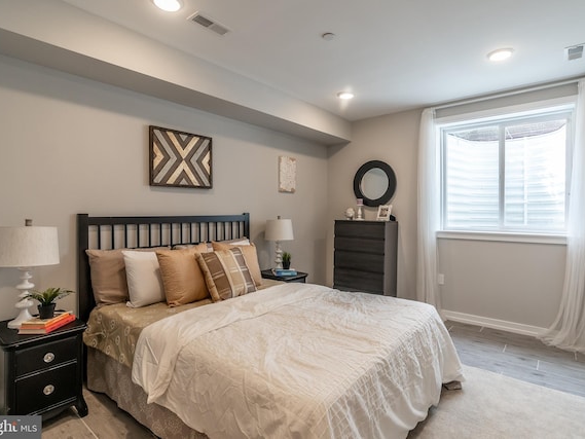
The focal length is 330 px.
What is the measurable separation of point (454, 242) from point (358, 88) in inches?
81.5

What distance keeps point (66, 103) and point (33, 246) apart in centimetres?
110

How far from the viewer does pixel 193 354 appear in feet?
5.21

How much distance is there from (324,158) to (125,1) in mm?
3198

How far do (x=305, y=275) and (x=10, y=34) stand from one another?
9.54 ft

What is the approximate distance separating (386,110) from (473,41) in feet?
5.47

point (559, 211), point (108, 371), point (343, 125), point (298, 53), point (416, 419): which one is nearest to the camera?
point (416, 419)

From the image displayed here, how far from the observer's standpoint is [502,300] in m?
3.49

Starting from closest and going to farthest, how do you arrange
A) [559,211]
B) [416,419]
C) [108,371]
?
[416,419] < [108,371] < [559,211]

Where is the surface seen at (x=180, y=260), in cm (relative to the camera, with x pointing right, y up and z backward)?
(-82, -30, -241)

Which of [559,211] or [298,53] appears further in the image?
[559,211]

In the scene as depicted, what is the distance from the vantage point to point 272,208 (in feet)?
13.1

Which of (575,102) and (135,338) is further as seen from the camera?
(575,102)

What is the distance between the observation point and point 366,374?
141 centimetres

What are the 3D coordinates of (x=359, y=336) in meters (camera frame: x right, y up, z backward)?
(0.36, -0.62, -1.74)

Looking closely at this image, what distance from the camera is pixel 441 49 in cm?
254

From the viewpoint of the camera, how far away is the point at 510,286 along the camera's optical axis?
344 centimetres

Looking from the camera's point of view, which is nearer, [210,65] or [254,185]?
[210,65]

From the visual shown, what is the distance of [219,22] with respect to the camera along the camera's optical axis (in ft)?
7.23

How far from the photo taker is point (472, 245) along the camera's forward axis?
368cm

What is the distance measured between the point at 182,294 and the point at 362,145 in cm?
316

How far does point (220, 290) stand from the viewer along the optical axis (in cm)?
243

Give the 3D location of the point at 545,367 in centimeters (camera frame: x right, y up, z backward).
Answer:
(208, -122, -264)
